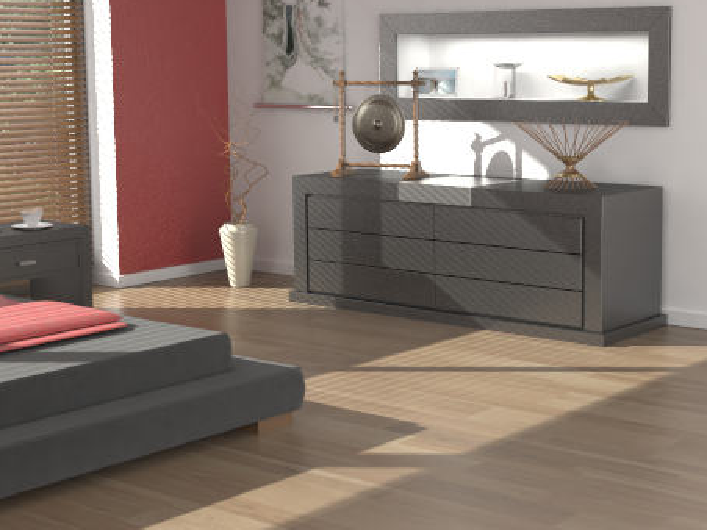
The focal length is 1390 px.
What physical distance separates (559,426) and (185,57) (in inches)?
145

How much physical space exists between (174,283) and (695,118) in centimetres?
288

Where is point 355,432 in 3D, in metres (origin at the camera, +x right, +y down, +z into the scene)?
(0.01, 0.53, 4.39)

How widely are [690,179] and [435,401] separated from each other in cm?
179

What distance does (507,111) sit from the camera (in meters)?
6.40

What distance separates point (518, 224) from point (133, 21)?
2468 millimetres

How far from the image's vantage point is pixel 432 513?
142 inches

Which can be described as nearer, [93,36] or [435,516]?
[435,516]

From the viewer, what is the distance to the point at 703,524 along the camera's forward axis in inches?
137

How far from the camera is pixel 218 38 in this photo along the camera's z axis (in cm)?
752

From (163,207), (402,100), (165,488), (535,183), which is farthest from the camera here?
(163,207)

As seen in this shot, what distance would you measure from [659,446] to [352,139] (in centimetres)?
326

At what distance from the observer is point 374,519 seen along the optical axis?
3571 millimetres

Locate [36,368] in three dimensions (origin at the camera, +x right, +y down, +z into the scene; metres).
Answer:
(-0.89, 0.29, 3.97)

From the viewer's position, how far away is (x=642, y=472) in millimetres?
3911

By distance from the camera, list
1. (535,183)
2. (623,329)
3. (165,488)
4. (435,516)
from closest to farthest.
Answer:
(435,516)
(165,488)
(623,329)
(535,183)

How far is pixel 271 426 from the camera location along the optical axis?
4.42 metres

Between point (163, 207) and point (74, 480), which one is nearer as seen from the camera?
point (74, 480)

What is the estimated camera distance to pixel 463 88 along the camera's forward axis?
271 inches

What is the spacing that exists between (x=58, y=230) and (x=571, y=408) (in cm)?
263

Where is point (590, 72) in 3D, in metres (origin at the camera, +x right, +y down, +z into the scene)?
(1.10, -0.89, 6.39)

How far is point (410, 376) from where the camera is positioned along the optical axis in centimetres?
513
